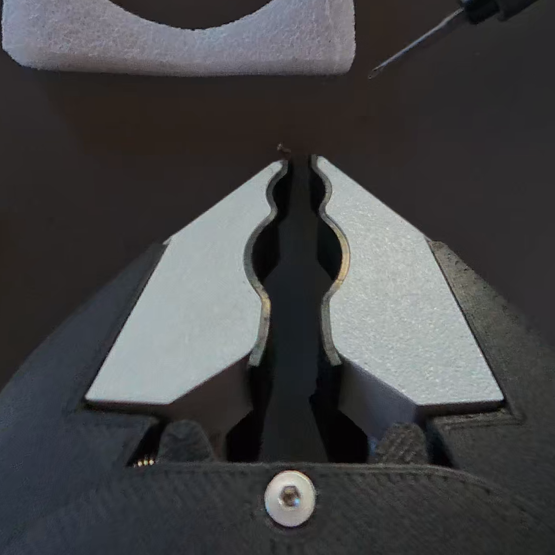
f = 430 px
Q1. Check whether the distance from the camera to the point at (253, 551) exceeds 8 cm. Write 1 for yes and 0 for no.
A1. 0

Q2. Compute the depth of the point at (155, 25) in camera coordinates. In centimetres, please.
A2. 13.5 cm

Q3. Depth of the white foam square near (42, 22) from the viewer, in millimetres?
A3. 131 mm

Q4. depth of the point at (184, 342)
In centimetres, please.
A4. 7.8 cm

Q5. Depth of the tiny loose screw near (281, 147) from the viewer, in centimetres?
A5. 15.0 cm

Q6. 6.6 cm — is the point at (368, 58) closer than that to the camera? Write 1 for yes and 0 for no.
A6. 0

